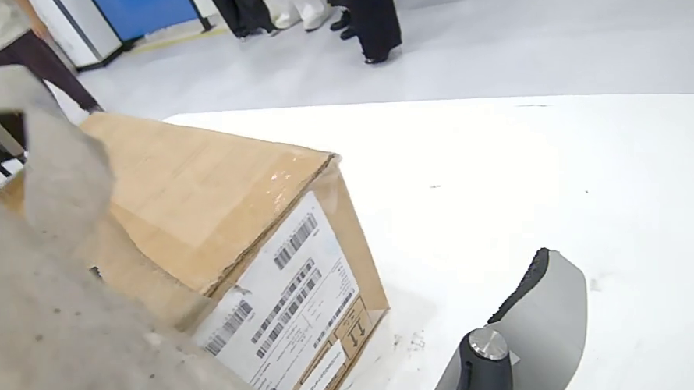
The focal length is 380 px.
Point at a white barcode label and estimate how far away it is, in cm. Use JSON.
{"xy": [308, 227], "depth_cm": 19.5}
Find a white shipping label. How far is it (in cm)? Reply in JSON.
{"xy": [332, 361], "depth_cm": 25.5}
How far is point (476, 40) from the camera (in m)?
1.79
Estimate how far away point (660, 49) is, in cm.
131.7
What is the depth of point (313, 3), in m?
2.49
